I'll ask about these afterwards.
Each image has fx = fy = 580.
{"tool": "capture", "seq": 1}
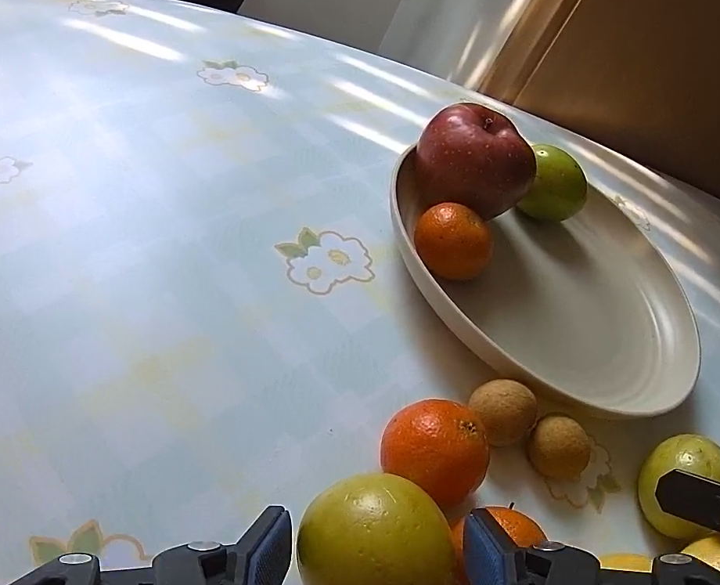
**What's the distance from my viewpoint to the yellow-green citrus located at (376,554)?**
5 inches

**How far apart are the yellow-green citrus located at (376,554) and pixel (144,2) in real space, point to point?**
17 inches

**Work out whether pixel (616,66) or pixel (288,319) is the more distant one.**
Pixel (616,66)

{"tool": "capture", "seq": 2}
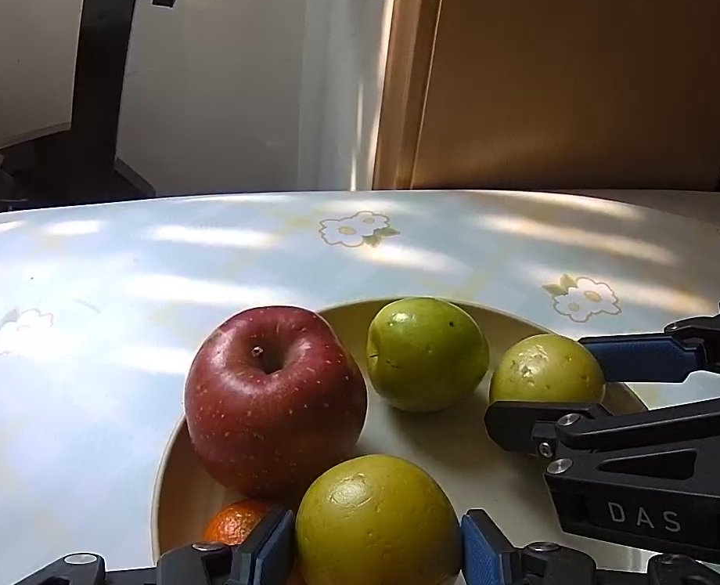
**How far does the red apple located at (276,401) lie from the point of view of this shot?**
7 inches

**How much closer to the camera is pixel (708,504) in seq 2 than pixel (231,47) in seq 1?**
11 inches

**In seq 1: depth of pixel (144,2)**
16 inches

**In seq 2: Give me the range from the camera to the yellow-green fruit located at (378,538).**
5 inches

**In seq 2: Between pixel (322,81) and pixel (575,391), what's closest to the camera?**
Pixel (575,391)

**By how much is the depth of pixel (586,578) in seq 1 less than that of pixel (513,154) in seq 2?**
13 inches

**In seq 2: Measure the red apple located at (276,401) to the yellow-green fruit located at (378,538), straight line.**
2 inches

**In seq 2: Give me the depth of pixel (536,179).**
18 inches

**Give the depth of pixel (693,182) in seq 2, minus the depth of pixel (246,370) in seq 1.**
10 inches

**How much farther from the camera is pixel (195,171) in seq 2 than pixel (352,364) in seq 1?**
31 inches

